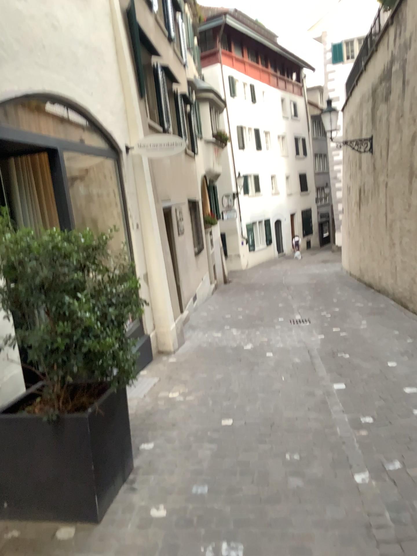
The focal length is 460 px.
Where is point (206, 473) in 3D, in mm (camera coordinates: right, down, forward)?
(-19, 1252, 2932)

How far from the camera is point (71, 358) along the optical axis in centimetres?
244

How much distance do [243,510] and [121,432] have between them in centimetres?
86

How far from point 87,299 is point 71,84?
266 cm

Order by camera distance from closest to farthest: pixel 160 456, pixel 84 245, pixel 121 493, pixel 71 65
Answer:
pixel 84 245, pixel 121 493, pixel 160 456, pixel 71 65

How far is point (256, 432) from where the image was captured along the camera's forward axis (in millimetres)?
3506

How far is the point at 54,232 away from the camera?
8.22 feet

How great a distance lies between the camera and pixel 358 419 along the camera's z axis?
3.62 metres

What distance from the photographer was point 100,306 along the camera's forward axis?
2.55 metres

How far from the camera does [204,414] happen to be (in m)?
3.91

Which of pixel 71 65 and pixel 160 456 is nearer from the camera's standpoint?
pixel 160 456

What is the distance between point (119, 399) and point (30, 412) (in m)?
0.52

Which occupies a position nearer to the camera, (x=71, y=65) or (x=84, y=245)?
(x=84, y=245)

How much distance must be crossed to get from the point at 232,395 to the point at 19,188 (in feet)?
9.26

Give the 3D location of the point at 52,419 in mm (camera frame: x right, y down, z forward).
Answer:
(-814, 740, 2391)

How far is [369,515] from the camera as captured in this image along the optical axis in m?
2.41

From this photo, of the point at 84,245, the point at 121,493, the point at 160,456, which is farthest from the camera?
the point at 160,456

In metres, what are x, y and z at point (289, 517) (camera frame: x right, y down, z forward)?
(0.42, 1.27, 2.44)

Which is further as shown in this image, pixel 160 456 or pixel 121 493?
pixel 160 456

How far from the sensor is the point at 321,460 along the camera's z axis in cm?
302

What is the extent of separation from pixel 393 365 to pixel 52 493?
142 inches

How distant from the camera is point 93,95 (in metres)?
4.77

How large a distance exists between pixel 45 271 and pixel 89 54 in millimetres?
3374
